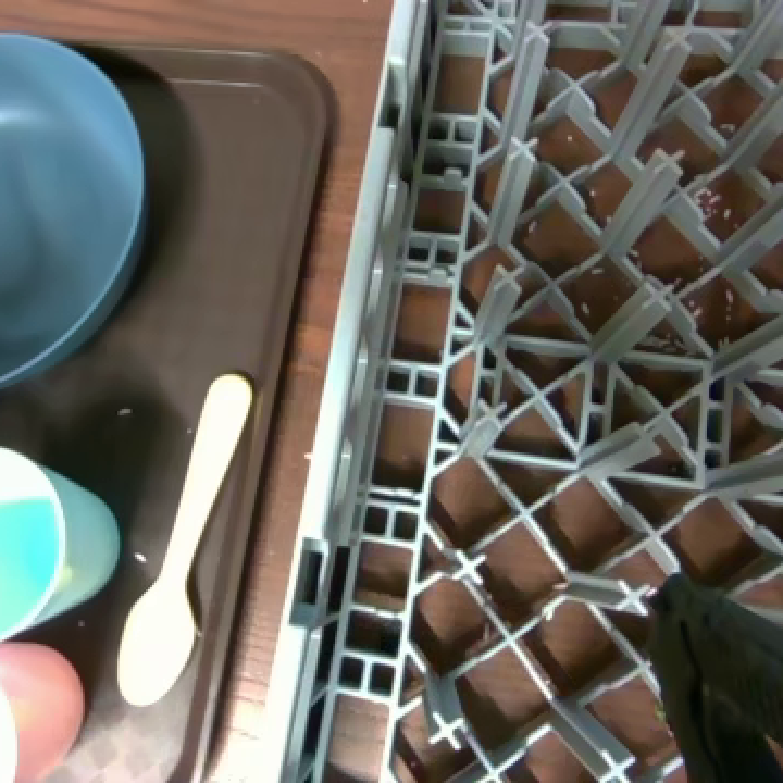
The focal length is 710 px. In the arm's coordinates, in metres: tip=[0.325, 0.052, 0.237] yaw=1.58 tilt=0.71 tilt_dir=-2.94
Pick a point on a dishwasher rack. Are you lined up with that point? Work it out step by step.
Dishwasher rack: pixel (779, 427)
Going straight down, the gripper lands at: (375, 599)
Error right in the image: about 0.176 m
Error up in the image: about 0.073 m
Image right, in the arm's axes = (cos(yaw), sin(yaw)) = (cos(1.58), sin(1.58)) = (-0.009, 1.000)
Image up, in the arm's axes = (-sin(yaw), cos(yaw)) = (-1.000, -0.009)
Move = error right * image right + error up * image up = 0.176 * (-0.009, 1.000) + 0.073 * (-1.000, -0.009) = (-0.075, 0.175) m
Goal = tip + move = (0.325, 0.052) + (-0.075, 0.175) = (0.250, 0.227) m
Length of the move = sqrt((-0.075)^2 + 0.175^2) = 0.190 m
Lined up (within 0.02 m)? 0.190 >= 0.02, so no
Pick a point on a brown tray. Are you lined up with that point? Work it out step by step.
Brown tray: pixel (227, 107)
Going straight down, the gripper lands at: (375, 599)
Error right in the image: about -0.079 m
Error up in the image: about 0.268 m
Image right, in the arm's axes = (cos(yaw), sin(yaw)) = (cos(1.58), sin(1.58)) = (-0.009, 1.000)
Image up, in the arm's axes = (-sin(yaw), cos(yaw)) = (-1.000, -0.009)
Move = error right * image right + error up * image up = -0.079 * (-0.009, 1.000) + 0.268 * (-1.000, -0.009) = (-0.267, -0.081) m
Goal = tip + move = (0.325, 0.052) + (-0.267, -0.081) = (0.058, -0.029) m
Length of the move = sqrt((-0.267)^2 + (-0.081)^2) = 0.279 m
Lined up (within 0.02 m)? 0.279 >= 0.02, so no
